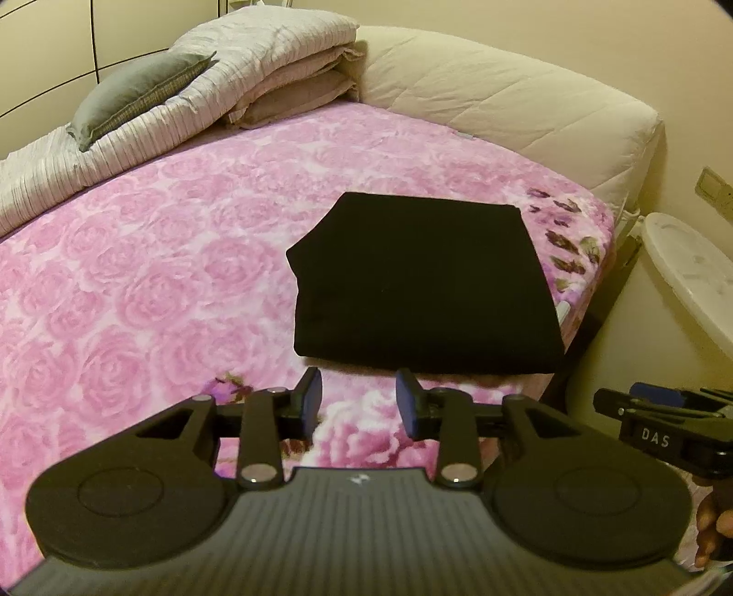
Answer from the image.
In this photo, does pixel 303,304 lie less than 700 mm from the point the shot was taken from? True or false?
true

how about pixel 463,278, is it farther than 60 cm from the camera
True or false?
false

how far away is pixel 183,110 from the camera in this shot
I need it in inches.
Close to 22.8 in.

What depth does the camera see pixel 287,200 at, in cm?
I'd estimate 51.2 cm.

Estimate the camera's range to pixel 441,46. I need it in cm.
Approximately 71.9 cm.

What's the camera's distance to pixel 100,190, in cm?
I'd say 52.8 cm.

